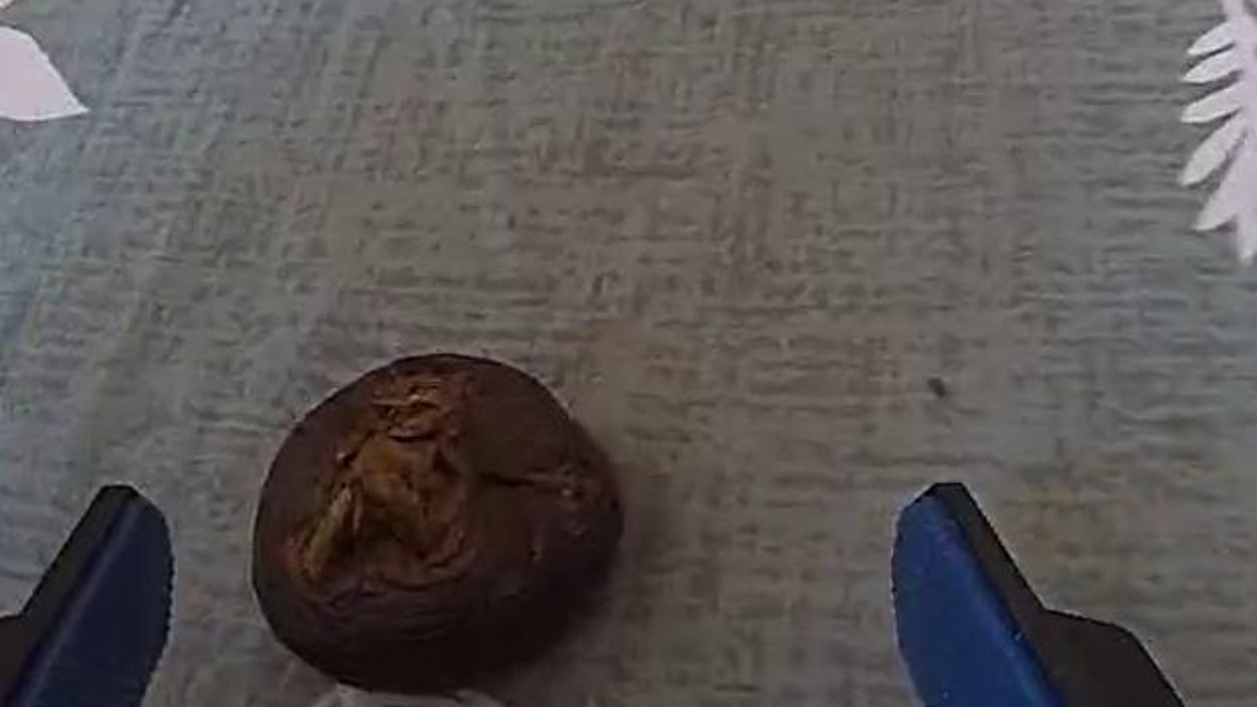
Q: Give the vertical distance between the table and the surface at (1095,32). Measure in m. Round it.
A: 0.00 metres
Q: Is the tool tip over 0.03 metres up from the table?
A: No
